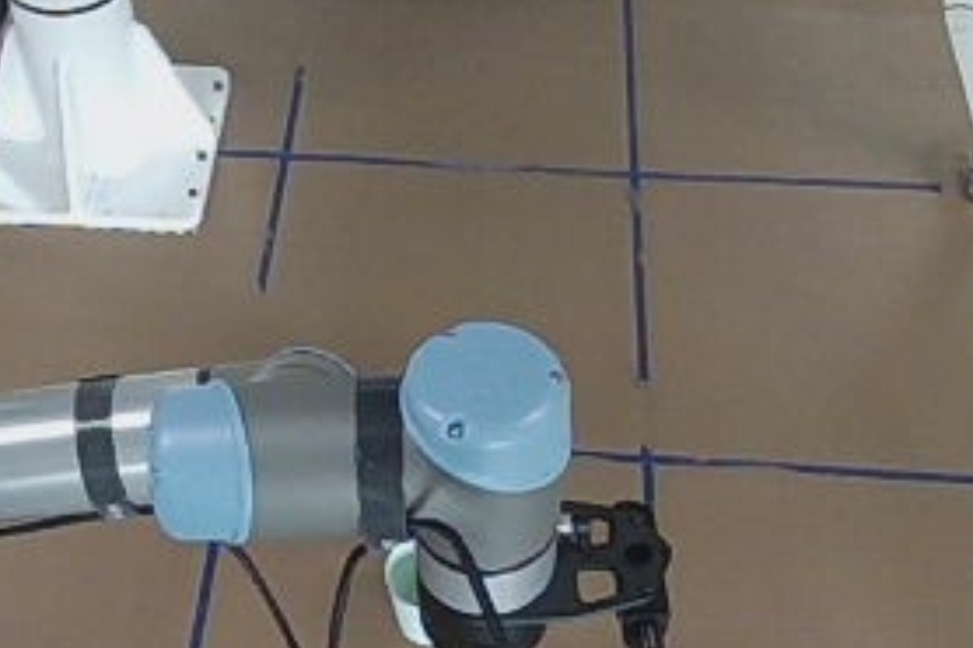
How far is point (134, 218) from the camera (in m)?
1.409
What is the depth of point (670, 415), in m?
1.266
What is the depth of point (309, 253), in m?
1.390
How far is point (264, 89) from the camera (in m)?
1.553
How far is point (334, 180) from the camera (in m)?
1.451
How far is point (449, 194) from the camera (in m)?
1.448
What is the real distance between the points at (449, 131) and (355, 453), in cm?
101.0
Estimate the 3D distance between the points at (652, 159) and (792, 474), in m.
0.445
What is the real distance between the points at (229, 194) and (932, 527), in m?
0.813
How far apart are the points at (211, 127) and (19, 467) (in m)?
0.864
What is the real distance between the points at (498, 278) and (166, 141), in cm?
41.4
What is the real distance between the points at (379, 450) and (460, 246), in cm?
85.4
